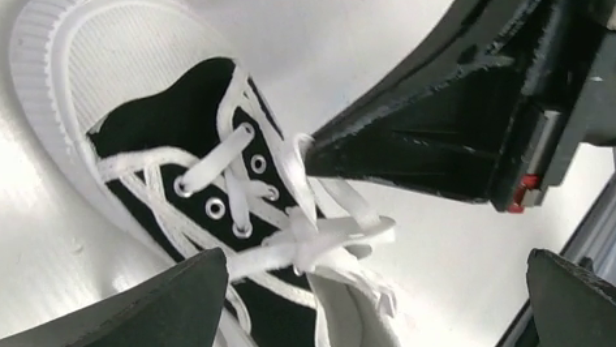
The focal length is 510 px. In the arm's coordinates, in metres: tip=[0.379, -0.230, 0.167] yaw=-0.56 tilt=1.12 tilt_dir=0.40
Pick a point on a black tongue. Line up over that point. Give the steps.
Black tongue: at (176, 116)
Going straight down, the gripper lands at: (200, 236)
Gap right in the picture ≈ -0.003 m
Gap up in the picture ≈ 0.049 m
Picture right, in the arm's axes = (cos(yaw), sin(yaw)) = (cos(-0.56), sin(-0.56)) = (0.847, -0.531)
Picture up, in the arm's axes = (-sin(yaw), cos(yaw)) = (0.531, 0.847)
Move = gap right * picture right + gap up * picture up = -0.003 * (0.847, -0.531) + 0.049 * (0.531, 0.847) = (0.023, 0.043) m
Target = tip + move = (0.379, -0.230) + (0.023, 0.043) = (0.402, -0.187) m
Length of the move = sqrt(0.023^2 + 0.043^2) = 0.049 m
Lined up already (within 0.02 m)? 0.049 >= 0.02, so no
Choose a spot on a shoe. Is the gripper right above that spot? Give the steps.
Shoe: at (141, 106)
Going straight down, the gripper lands at: (200, 236)
Gap right in the picture ≈ -0.017 m
Gap up in the picture ≈ 0.052 m
Picture right, in the arm's axes = (cos(yaw), sin(yaw)) = (cos(-0.56), sin(-0.56)) = (0.847, -0.531)
Picture up, in the arm's axes = (-sin(yaw), cos(yaw)) = (0.531, 0.847)
Move = gap right * picture right + gap up * picture up = -0.017 * (0.847, -0.531) + 0.052 * (0.531, 0.847) = (0.013, 0.053) m
Target = tip + move = (0.379, -0.230) + (0.013, 0.053) = (0.392, -0.177) m
Length of the move = sqrt(0.013^2 + 0.053^2) = 0.055 m
Lined up (within 0.02 m)? 0.055 >= 0.02, so no
